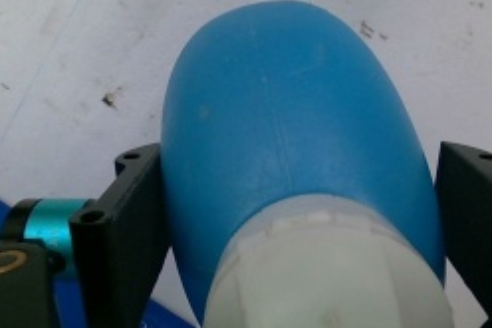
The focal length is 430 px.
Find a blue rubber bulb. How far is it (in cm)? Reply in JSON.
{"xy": [288, 126], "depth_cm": 8.5}
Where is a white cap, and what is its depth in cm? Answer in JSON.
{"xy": [328, 317], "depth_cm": 5.5}
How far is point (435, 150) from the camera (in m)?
0.242
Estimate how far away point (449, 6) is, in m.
0.226
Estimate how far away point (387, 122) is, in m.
0.091
